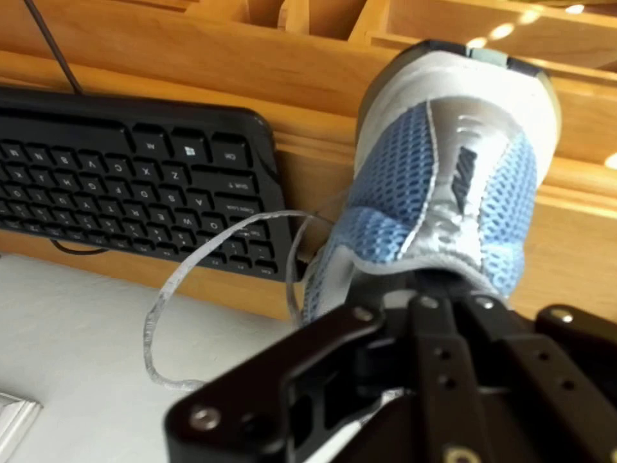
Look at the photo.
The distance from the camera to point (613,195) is 0.234 metres.
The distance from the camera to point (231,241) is 0.308 metres.
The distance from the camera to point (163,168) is 0.276 metres.
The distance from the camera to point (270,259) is 0.310 metres.
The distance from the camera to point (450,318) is 0.118 metres.
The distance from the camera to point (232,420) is 0.086 metres.
